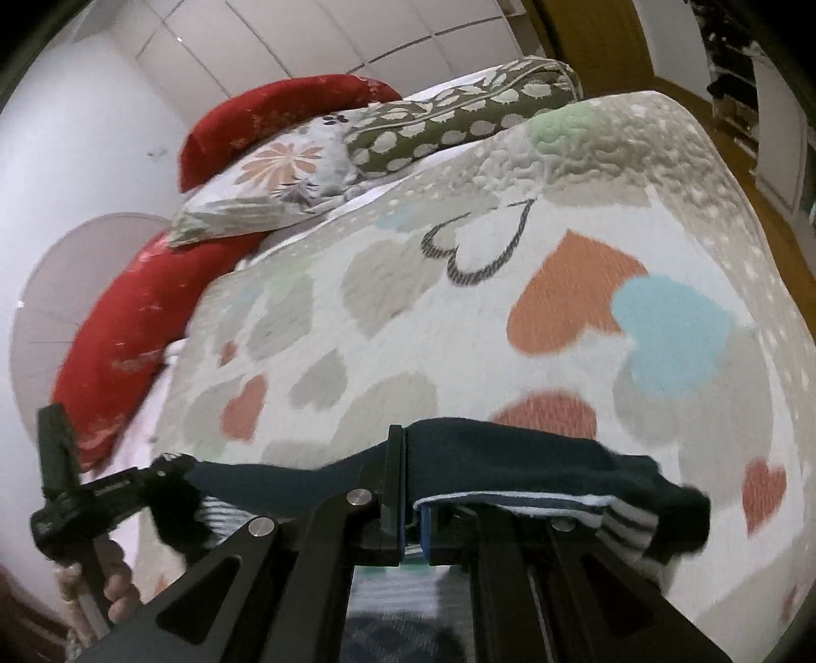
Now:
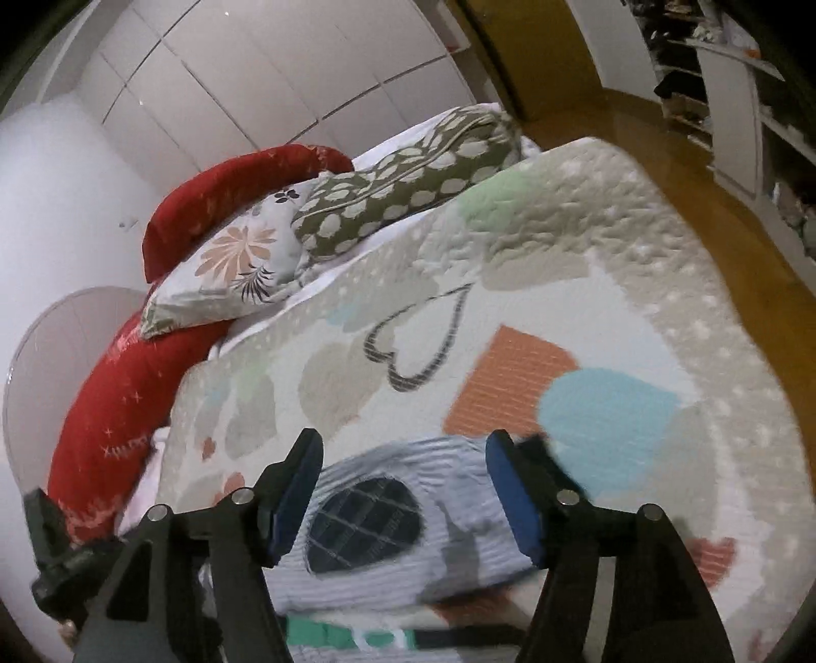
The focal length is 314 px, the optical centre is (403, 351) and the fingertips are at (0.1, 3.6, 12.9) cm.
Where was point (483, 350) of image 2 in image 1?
[550, 251]
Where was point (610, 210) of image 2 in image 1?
[672, 153]
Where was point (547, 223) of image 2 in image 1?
[613, 155]
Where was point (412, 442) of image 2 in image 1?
[473, 333]
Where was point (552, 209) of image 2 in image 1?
[618, 143]
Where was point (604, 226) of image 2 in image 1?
[665, 166]
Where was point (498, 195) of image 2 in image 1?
[566, 123]
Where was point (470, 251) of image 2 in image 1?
[535, 171]
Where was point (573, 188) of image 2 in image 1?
[639, 128]
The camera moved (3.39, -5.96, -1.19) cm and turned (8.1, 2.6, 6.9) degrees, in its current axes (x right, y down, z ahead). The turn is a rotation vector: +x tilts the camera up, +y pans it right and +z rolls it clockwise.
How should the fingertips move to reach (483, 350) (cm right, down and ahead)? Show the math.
Match in image 1: (550, 251)
Lens distortion: too large to triangulate
Depth ~ 24.9 cm
Right of the camera ~ 6.5 cm
Down from the camera ~ -0.1 cm
From the fingertips = (right, down, depth) - fingertips = (6.5, -0.1, 24.9) - (0.1, 3.6, 12.9) = (6.4, -3.7, 12.0) cm
Would the fingertips close on that exact spot? no
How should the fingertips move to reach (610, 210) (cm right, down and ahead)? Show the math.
Match in image 1: (672, 153)
Lens distortion: too large to triangulate
Depth ~ 20.4 cm
Right of the camera ~ 17.6 cm
Down from the camera ~ -12.0 cm
From the fingertips = (right, down, depth) - fingertips = (17.6, -12.0, 20.4) - (0.1, 3.6, 12.9) = (17.5, -15.6, 7.5) cm
Would the fingertips close on that exact spot? no
